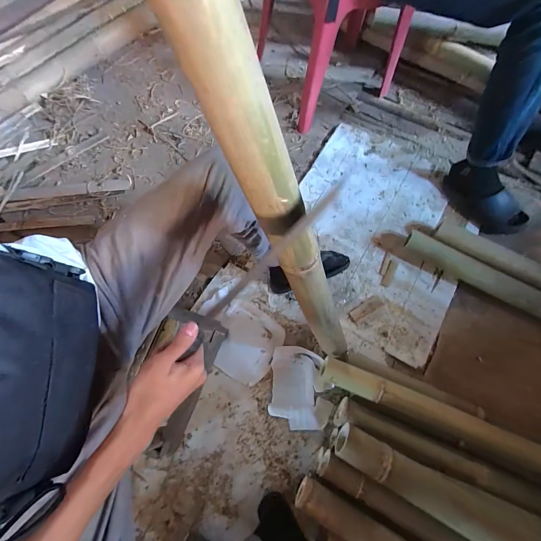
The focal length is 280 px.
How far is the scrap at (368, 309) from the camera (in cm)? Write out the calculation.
Edge pixels: (349, 318), (381, 299)
True size ≈ 11.1 cm
Apparent size = √((381 - 349)² + (318 - 299)²) = 37 px
Distance = focal length × true size / apparent size = 280 × 11.1 / 37 = 84.0 cm
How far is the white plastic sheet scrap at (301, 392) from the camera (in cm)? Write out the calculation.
Edge pixels: (299, 346), (299, 431)
True size ≈ 22.6 cm
Apparent size = 431 - 346 = 85 px
Distance = focal length × true size / apparent size = 280 × 22.6 / 85 = 74.4 cm
